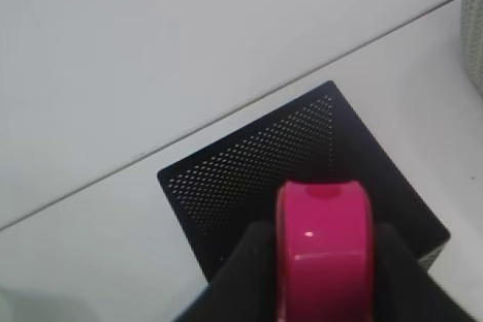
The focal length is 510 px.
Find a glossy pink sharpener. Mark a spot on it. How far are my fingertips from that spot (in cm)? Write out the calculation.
Where the fingertips would meet: at (322, 260), depth: about 12.0 cm
Glossy pink sharpener: at (325, 293), depth: about 10.1 cm
Forward = object depth - fingertip depth = 10.1 - 12.0 = -1.9 cm
Right of the fingertips: about 0.0 cm
Down from the fingertips: about 0.1 cm
Straight-line distance = sqrt(forward^2 + right^2 + down^2) = sqrt((-1.9)^2 + 0.0^2 + 0.1^2) = 1.9 cm
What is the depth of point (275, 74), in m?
0.32
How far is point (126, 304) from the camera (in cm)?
25.6
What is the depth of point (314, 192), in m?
0.11
